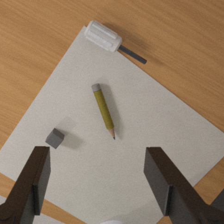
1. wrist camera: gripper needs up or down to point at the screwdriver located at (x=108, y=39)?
up
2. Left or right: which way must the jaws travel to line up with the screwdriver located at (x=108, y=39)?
right
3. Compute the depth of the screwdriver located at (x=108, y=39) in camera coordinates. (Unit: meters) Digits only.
0.295
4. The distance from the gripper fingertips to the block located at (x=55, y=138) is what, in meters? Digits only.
0.201
